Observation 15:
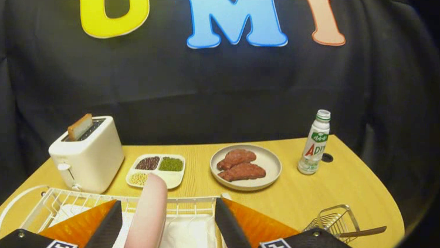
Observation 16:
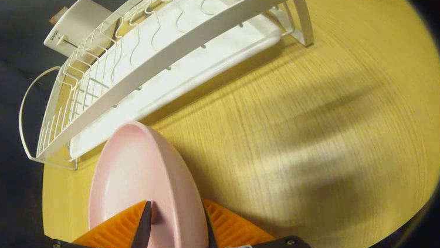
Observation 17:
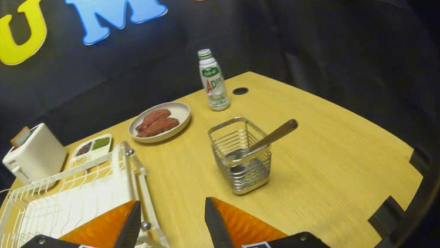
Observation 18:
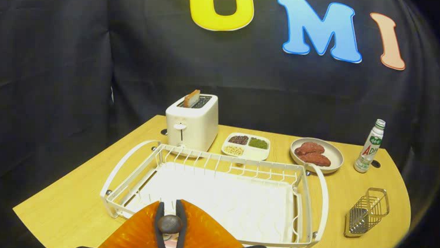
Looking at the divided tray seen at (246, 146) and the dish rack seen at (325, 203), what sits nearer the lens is the dish rack.
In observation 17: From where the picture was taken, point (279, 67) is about 91.5 centimeters away.
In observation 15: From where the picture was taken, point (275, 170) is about 49.5 centimeters away.
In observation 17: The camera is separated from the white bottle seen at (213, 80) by 49.3 centimeters.
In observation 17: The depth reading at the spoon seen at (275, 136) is 22.7 centimeters.
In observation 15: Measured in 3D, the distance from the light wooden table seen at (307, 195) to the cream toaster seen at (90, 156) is 52.4 centimeters.
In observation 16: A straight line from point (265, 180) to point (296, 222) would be 3.9 centimeters long.
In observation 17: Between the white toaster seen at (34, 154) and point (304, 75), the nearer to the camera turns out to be the white toaster seen at (34, 154).
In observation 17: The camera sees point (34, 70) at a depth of 46.5 centimeters.
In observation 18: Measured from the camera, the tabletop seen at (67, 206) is 29.2 centimeters away.
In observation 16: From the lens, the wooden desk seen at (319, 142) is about 11.5 centimeters away.
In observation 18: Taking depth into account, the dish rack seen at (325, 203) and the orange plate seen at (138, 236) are 27.8 centimeters apart.
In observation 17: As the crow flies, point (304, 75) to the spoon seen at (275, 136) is 73.9 centimeters.
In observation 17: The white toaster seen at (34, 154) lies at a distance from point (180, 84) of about 61.0 centimeters.
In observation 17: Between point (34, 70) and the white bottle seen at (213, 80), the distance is 70.6 centimeters.
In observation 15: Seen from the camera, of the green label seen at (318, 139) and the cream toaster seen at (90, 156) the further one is the green label.
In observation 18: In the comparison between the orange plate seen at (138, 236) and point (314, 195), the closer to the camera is the orange plate seen at (138, 236).
